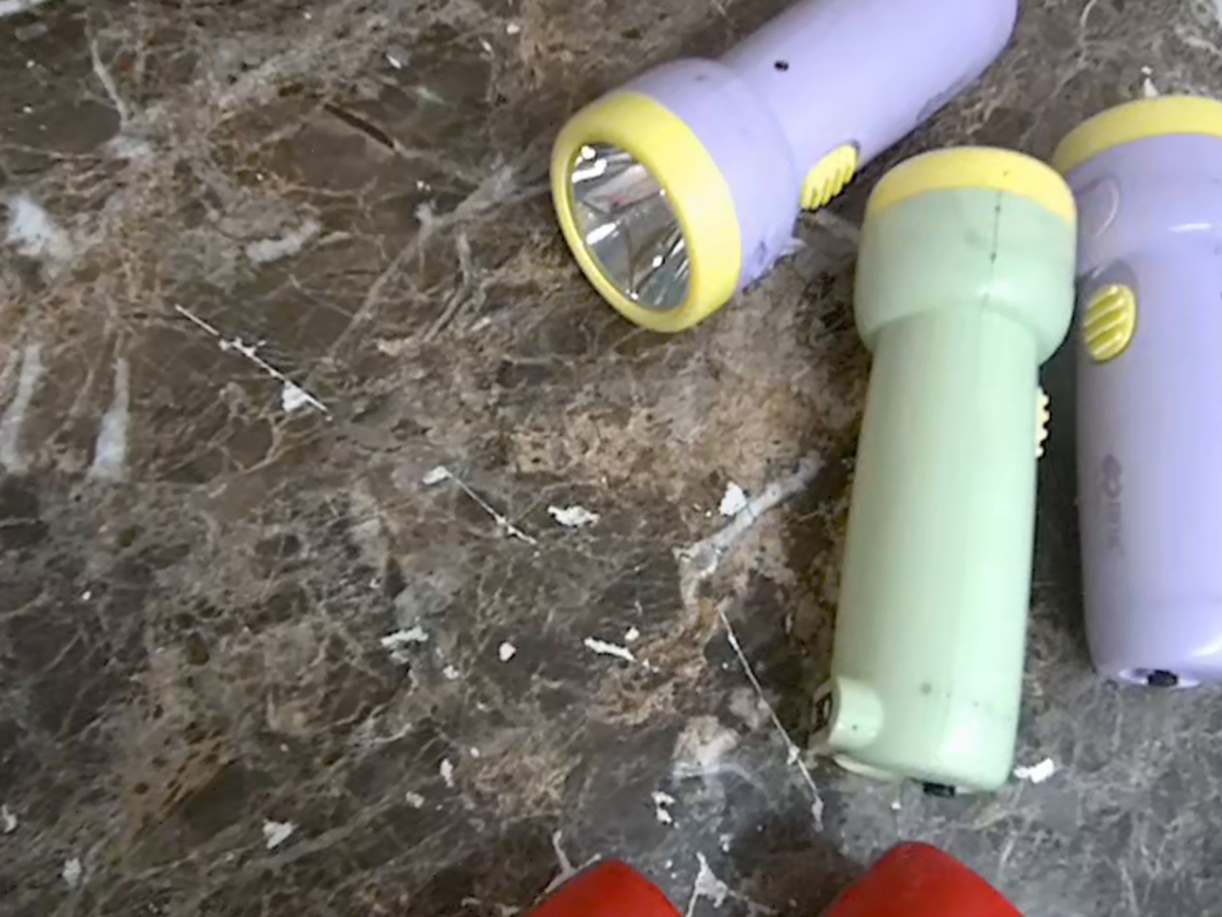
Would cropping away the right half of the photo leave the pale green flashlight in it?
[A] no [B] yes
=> [A] no
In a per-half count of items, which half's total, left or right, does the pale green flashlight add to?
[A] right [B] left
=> [A] right
